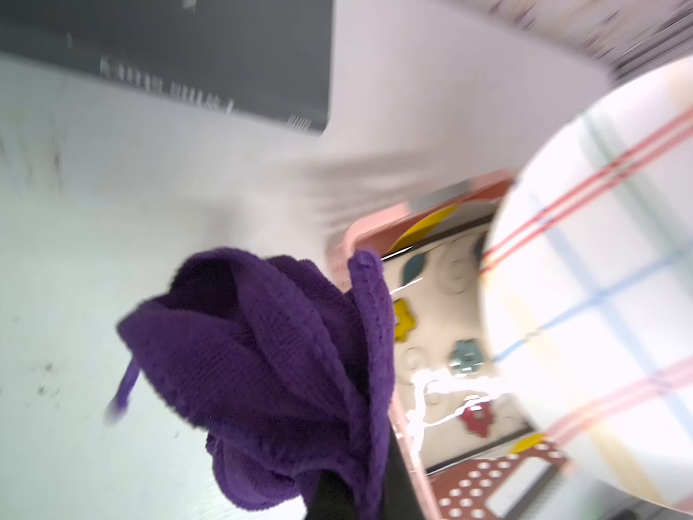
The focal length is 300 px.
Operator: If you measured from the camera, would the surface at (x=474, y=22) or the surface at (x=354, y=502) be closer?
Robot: the surface at (x=354, y=502)
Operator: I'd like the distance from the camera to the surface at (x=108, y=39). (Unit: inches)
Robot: 9.0 inches
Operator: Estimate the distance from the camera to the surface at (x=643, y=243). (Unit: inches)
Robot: 5.8 inches
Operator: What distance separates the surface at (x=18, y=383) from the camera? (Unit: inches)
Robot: 8.9 inches
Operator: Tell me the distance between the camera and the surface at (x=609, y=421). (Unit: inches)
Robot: 7.2 inches
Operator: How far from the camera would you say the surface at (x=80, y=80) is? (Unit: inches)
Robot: 10.0 inches
